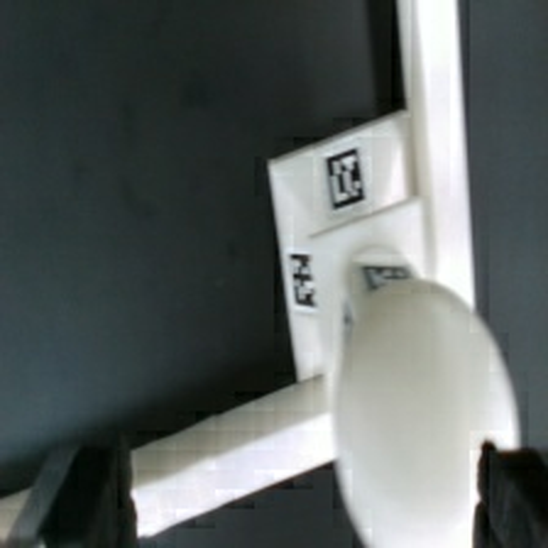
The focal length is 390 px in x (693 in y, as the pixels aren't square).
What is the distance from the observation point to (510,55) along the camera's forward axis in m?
0.237

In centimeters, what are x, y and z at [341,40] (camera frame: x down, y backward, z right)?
(-7.8, -23.3, 3.8)

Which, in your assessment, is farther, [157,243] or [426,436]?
[157,243]

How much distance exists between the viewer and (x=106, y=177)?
0.799 feet

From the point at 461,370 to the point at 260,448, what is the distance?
0.143 metres

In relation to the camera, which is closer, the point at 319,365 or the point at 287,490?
the point at 319,365

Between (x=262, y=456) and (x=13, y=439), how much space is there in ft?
0.593

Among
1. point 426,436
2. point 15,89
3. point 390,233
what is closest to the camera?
point 426,436

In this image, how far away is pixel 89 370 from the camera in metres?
0.266

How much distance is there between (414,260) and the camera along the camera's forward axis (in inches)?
7.52

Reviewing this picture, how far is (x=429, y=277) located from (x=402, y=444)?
125mm

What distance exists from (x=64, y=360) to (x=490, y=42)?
0.977 feet

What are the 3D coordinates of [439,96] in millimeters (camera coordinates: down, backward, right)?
(-53, -209, 87)

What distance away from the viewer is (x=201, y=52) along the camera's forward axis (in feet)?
0.761

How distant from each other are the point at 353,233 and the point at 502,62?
0.128 m

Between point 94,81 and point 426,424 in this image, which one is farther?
point 94,81

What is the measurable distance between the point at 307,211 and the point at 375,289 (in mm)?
78

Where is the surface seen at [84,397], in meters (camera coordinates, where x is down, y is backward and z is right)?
(0.050, -0.270, -0.135)

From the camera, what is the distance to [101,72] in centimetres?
23.2

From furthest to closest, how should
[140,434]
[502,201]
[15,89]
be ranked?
[140,434] > [502,201] > [15,89]

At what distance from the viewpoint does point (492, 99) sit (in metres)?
0.241

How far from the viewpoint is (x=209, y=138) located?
0.790ft

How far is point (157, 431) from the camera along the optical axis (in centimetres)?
27.5
